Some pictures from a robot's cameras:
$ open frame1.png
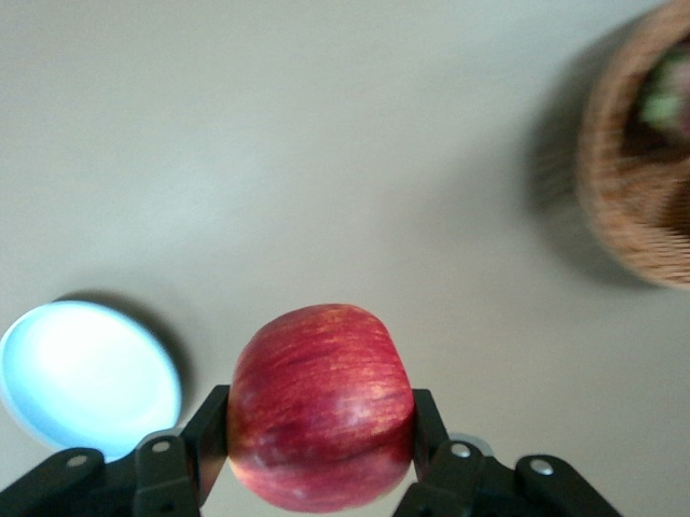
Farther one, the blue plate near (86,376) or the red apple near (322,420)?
Comparing how far the blue plate near (86,376) and the red apple near (322,420) are from the camera, the farther is the blue plate.
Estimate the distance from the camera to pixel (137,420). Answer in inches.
From the viewpoint of this photo, pixel (137,420) is 19 inches away.
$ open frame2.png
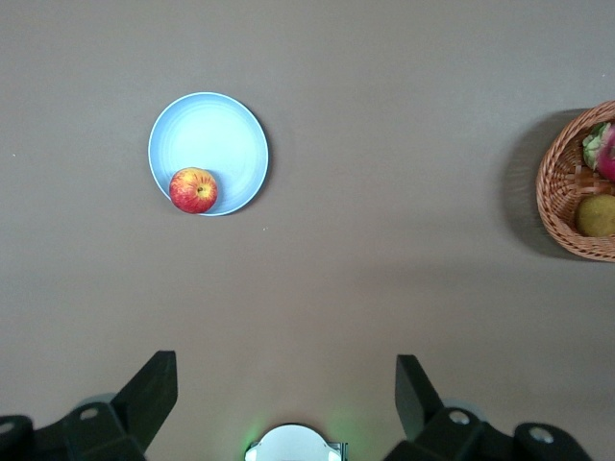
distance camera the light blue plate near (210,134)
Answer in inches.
Relative to the camera, the light blue plate near (210,134) sits at a depth of 24 inches.
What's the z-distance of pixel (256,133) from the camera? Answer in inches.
The depth of pixel (256,133) is 24 inches.
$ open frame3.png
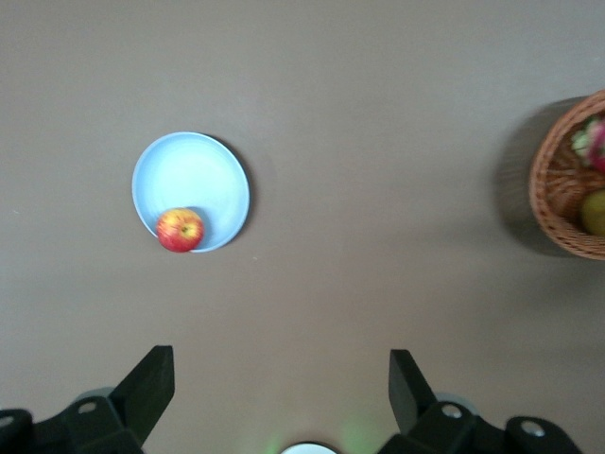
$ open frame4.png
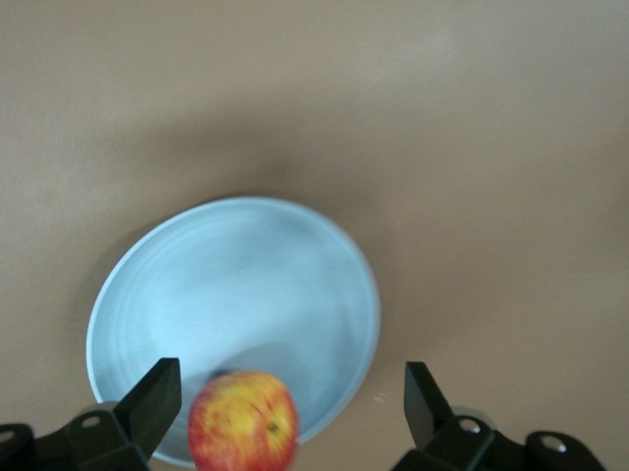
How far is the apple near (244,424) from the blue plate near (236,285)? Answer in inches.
The Euclidean distance from the apple near (244,424) to the blue plate near (236,285) measures 4 inches.
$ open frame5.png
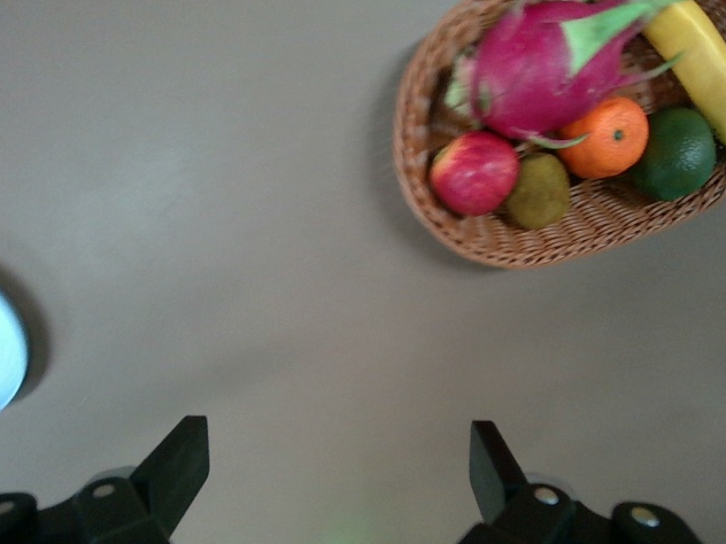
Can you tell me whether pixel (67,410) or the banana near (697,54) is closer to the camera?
In the comparison between pixel (67,410) and the banana near (697,54), the closer to the camera is the banana near (697,54).
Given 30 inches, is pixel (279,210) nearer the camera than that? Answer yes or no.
yes
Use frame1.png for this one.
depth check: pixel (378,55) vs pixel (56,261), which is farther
Between pixel (56,261) and pixel (378,55), the one that lies farther from the camera is pixel (56,261).
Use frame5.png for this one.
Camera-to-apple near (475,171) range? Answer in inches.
Seen from the camera, the apple near (475,171) lies at a depth of 15 inches.
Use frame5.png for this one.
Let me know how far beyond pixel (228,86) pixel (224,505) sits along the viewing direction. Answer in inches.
The depth gap between pixel (228,86) and the farther pixel (224,505) is 5 inches.
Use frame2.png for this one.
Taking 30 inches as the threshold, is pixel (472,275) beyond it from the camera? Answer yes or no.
no
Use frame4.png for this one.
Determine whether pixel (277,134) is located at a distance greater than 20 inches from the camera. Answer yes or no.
no
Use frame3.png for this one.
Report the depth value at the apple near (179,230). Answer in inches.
The apple near (179,230) is at a depth of 23 inches.
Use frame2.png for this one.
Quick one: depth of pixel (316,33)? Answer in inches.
The estimated depth of pixel (316,33) from the camera is 23 inches.
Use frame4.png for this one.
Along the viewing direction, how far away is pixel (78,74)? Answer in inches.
Pixel (78,74) has a depth from the camera of 9 inches.
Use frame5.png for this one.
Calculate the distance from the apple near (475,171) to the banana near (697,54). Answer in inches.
The 3D distance between the apple near (475,171) and the banana near (697,54) comes to 9 inches.
